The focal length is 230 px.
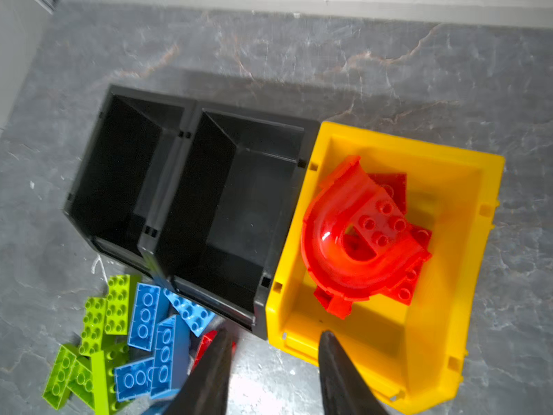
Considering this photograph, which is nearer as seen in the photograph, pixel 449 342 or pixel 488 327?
pixel 449 342

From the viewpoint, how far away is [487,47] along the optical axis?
0.757 ft

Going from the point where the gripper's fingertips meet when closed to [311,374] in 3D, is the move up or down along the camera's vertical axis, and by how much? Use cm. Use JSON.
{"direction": "down", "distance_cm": 10.2}

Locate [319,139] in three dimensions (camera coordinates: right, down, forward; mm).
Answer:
(32, -49, 178)

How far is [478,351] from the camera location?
195 mm

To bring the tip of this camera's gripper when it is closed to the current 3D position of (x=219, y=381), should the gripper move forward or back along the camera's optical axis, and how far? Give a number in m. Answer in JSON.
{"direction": "back", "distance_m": 0.029}

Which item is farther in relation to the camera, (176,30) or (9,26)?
(9,26)

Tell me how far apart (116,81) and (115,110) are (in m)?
0.161

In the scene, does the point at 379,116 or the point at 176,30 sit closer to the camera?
the point at 379,116

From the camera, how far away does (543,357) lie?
0.184 m

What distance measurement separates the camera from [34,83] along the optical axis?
1.435 feet

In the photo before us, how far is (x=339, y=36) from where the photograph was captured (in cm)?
27.7

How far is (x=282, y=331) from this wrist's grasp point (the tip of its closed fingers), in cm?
10.9

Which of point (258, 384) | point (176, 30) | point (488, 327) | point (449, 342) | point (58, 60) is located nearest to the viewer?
point (449, 342)

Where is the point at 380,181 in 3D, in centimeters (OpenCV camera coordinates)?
(8.8, -2.1, 19.7)

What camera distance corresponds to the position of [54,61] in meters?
0.429

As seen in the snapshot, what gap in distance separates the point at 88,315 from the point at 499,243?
0.447 metres

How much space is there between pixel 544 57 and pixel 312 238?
272 mm

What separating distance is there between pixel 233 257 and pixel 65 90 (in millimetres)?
431

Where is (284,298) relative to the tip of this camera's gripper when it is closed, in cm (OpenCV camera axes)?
(0.8, 1.4, 8.1)

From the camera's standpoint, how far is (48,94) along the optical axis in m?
0.418

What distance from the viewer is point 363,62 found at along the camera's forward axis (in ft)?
0.864

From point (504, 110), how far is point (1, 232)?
721 mm

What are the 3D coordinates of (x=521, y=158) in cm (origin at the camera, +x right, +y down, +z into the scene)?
(21.9, -4.1, 20.8)

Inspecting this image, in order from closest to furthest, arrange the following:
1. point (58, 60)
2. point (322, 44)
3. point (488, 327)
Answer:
point (488, 327) < point (322, 44) < point (58, 60)

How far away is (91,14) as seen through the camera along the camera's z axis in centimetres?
41.8

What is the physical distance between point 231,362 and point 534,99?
31.8 cm
